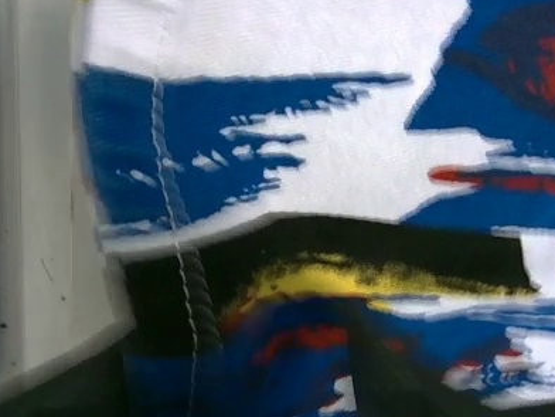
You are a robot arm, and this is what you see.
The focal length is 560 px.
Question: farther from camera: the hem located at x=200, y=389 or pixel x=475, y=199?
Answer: Pixel x=475, y=199.

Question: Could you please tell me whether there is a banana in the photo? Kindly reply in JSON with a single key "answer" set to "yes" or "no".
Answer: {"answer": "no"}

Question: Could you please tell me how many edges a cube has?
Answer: A cube has 12 edges.

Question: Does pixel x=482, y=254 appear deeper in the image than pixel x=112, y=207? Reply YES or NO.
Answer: YES.

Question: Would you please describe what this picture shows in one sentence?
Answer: A close-up of fabric with a bold printed pattern in several colours and a line of stitching running down near its left edge, beside a pale surface.

